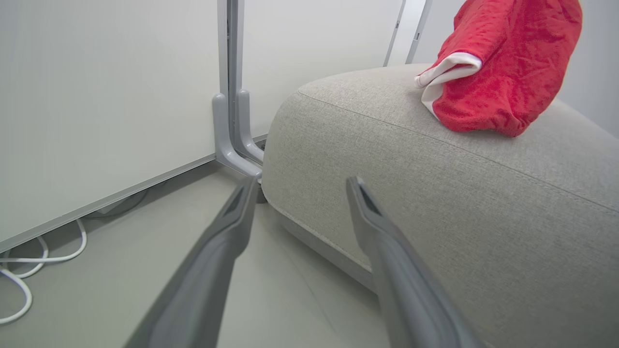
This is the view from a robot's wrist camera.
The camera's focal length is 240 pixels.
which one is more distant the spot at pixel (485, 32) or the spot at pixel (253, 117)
spot at pixel (253, 117)
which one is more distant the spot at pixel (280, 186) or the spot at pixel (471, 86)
spot at pixel (280, 186)
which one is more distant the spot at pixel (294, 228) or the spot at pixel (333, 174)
spot at pixel (294, 228)
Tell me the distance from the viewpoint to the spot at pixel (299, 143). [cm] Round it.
37
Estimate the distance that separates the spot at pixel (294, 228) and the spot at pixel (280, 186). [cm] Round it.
9
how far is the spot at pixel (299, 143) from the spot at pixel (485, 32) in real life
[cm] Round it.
27
